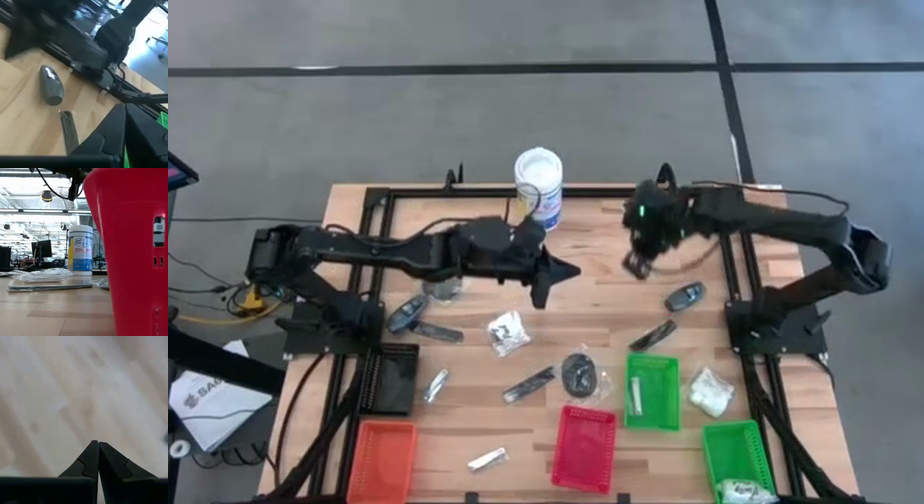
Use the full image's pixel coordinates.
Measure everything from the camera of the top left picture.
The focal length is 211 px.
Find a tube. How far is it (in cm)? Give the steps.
Pixel: (51, 84)
Edge pixels: (39, 86), (62, 84)
Apparent span = √((62 - 39)² + (86 - 84)²) = 23 px
True span ≈ 4.9 cm
Depth = focal length × true span / apparent span = 211 × 4.9 / 23 = 45.0 cm
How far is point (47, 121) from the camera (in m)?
0.419
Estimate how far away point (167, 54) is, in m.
3.542
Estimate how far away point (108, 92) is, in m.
0.590
